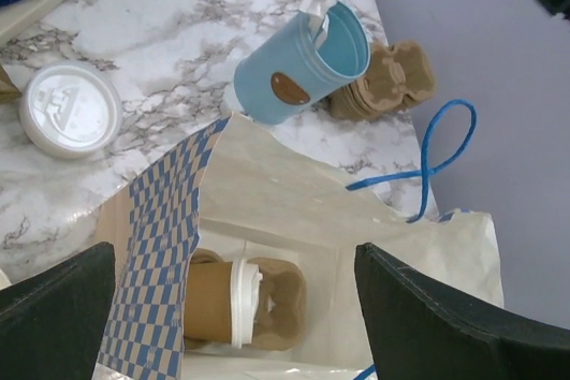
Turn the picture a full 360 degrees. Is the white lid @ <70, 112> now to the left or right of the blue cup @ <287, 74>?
left
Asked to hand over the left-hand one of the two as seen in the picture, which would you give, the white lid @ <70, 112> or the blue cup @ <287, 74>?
the white lid
